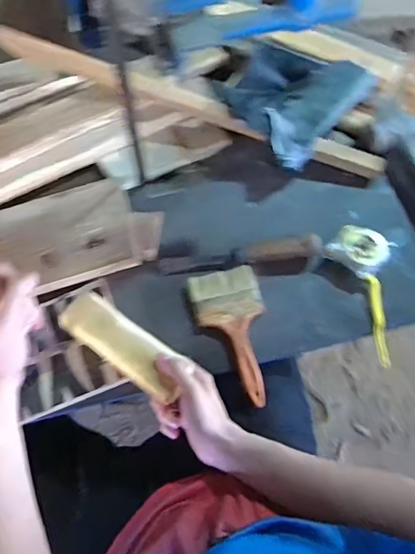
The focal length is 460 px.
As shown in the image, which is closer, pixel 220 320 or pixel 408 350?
pixel 220 320

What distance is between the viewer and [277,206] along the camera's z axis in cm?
74.7

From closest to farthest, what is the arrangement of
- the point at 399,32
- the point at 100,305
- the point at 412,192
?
the point at 100,305
the point at 412,192
the point at 399,32

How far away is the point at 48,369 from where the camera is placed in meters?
0.583

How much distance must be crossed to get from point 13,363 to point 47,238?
0.298 metres

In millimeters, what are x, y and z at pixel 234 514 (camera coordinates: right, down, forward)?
(29, 252, 483)

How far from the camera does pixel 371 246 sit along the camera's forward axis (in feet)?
2.184

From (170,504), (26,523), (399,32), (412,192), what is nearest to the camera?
(26,523)

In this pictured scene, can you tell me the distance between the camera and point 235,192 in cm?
75.1

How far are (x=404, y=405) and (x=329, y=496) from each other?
973mm

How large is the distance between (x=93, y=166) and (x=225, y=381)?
1.304 ft

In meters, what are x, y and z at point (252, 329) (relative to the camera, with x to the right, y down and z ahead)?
(0.060, 0.069, 0.617)

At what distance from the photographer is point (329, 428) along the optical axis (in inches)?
50.56

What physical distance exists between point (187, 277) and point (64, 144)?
0.956 feet

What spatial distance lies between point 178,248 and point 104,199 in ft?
0.435

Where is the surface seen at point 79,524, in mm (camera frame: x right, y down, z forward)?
(-160, 309, 559)

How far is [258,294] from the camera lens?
0.639m

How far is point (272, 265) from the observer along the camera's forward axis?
657mm

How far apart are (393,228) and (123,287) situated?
39.5 cm

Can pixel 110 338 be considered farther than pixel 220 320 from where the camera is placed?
No

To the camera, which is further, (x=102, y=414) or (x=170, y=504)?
(x=102, y=414)

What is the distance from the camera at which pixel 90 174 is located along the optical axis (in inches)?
29.32

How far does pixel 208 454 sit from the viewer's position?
516mm
